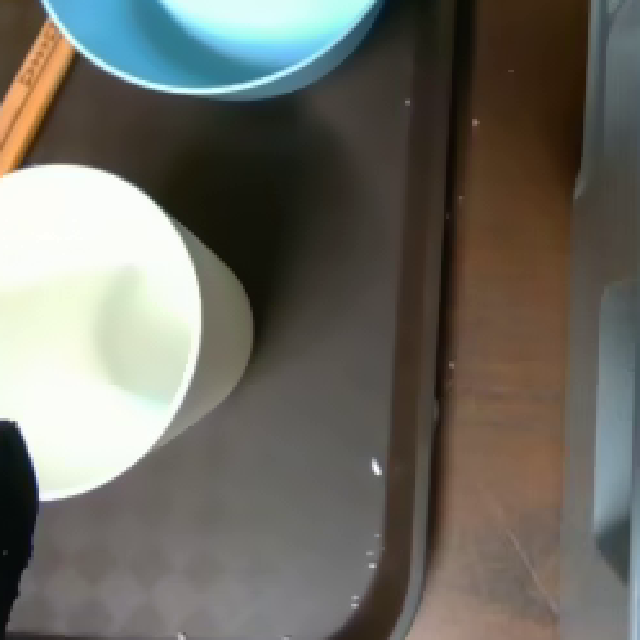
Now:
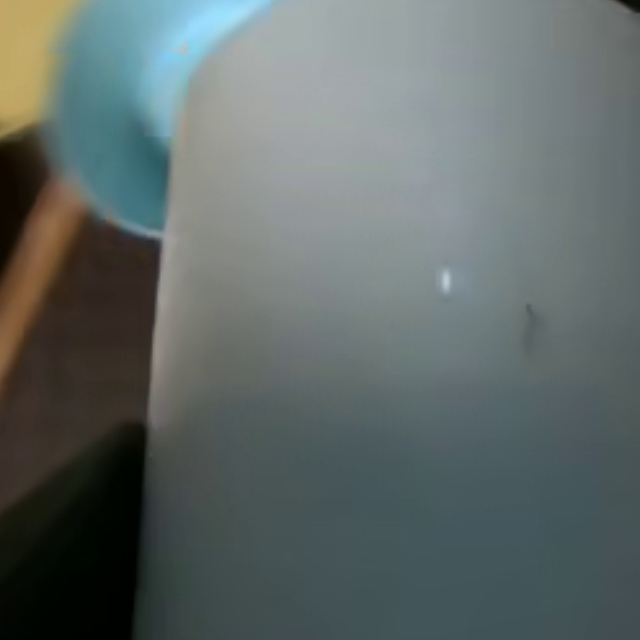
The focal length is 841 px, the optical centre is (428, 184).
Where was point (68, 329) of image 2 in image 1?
hidden
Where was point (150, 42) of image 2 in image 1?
out of view
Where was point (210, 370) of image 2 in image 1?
moved
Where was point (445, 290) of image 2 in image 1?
out of view
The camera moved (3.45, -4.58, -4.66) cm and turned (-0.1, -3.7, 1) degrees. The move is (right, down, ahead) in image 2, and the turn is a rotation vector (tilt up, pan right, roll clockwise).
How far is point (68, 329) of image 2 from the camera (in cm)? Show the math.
In image 1: hidden, so can't triangulate
Estimated depth ≈ 34.2 cm
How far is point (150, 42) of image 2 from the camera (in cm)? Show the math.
In image 1: out of view, so can't triangulate
Estimated depth ≈ 34.0 cm
